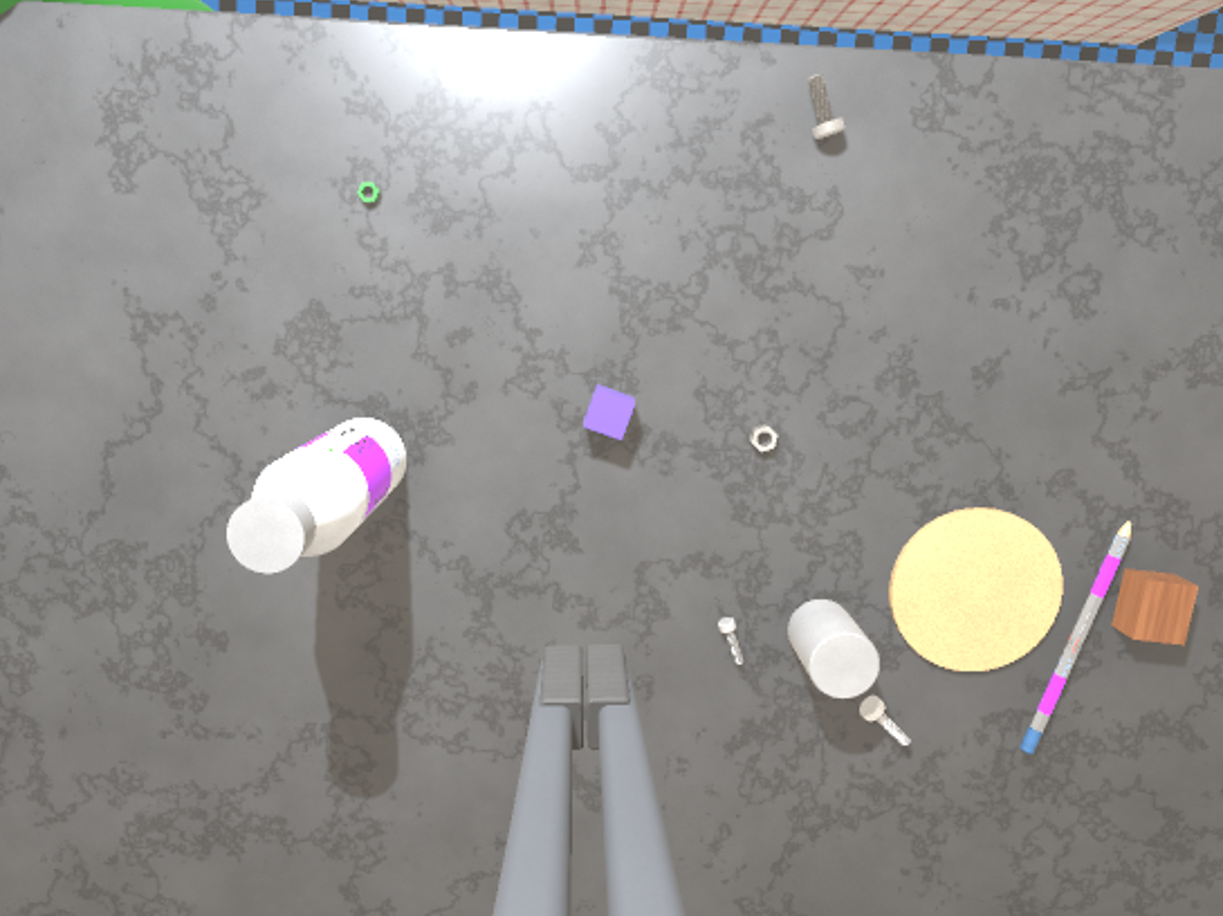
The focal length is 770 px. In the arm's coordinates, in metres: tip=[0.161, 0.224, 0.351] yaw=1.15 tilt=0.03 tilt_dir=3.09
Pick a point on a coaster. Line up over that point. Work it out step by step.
Coaster: pixel (975, 589)
Going straight down, the gripper lands at: (585, 433)
Offset right in the image: about 0.220 m
Offset up in the image: about -0.092 m
Image right, in the arm's axes = (cos(yaw), sin(yaw)) = (cos(1.15), sin(1.15)) = (0.408, 0.913)
Image up, in the arm's axes = (-sin(yaw), cos(yaw)) = (-0.913, 0.408)
Move = offset right * image right + offset up * image up = 0.220 * (0.408, 0.913) + (-0.092) * (-0.913, 0.408) = (0.174, 0.163) m
Target = tip + move = (0.161, 0.224) + (0.174, 0.163) = (0.335, 0.387) m
Distance to move = sqrt(0.174^2 + 0.163^2) = 0.238 m
Lined up already (within 0.02 m)? 0.238 >= 0.02, so no
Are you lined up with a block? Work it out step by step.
Block: pixel (609, 411)
Going straight down, the gripper lands at: (585, 433)
Offset right in the image: about 0.013 m
Offset up in the image: about 0.016 m
Image right, in the arm's axes = (cos(yaw), sin(yaw)) = (cos(1.15), sin(1.15)) = (0.408, 0.913)
Image up, in the arm's axes = (-sin(yaw), cos(yaw)) = (-0.913, 0.408)
Move = offset right * image right + offset up * image up = 0.013 * (0.408, 0.913) + 0.016 * (-0.913, 0.408) = (-0.009, 0.018) m
Target = tip + move = (0.161, 0.224) + (-0.009, 0.018) = (0.152, 0.242) m
Distance to move = sqrt((-0.009)^2 + 0.018^2) = 0.02012 m
Lined up (within 0.02 m)? 0.02012 >= 0.02, so no
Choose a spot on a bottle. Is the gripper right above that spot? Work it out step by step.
Bottle: pixel (317, 495)
Going straight down, the gripper lands at: (585, 433)
Offset right in the image: about -0.111 m
Offset up in the image: about -0.002 m
Image right, in the arm's axes = (cos(yaw), sin(yaw)) = (cos(1.15), sin(1.15)) = (0.408, 0.913)
Image up, in the arm's axes = (-sin(yaw), cos(yaw)) = (-0.913, 0.408)
Move = offset right * image right + offset up * image up = -0.111 * (0.408, 0.913) + (-0.002) * (-0.913, 0.408) = (-0.043, -0.102) m
Target = tip + move = (0.161, 0.224) + (-0.043, -0.102) = (0.118, 0.122) m
Distance to move = sqrt((-0.043)^2 + (-0.102)^2) = 0.111 m
Lined up (within 0.02 m)? 0.111 >= 0.02, so no
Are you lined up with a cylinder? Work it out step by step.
Cylinder: pixel (833, 649)
Going straight down, the gripper lands at: (585, 433)
Offset right in the image: about 0.127 m
Offset up in the image: about -0.108 m
Image right, in the arm's axes = (cos(yaw), sin(yaw)) = (cos(1.15), sin(1.15)) = (0.408, 0.913)
Image up, in the arm's axes = (-sin(yaw), cos(yaw)) = (-0.913, 0.408)
Move = offset right * image right + offset up * image up = 0.127 * (0.408, 0.913) + (-0.108) * (-0.913, 0.408) = (0.150, 0.072) m
Target = tip + move = (0.161, 0.224) + (0.150, 0.072) = (0.311, 0.296) m
Distance to move = sqrt(0.150^2 + 0.072^2) = 0.166 m
Lined up (within 0.02 m)? 0.166 >= 0.02, so no
